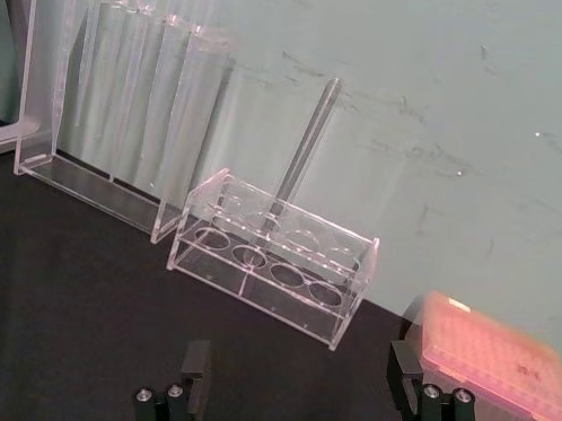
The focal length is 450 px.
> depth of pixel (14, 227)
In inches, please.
13.6
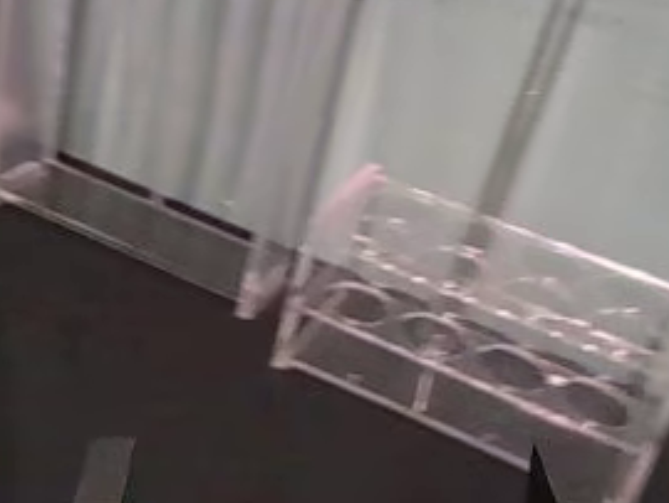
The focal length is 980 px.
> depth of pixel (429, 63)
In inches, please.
17.6
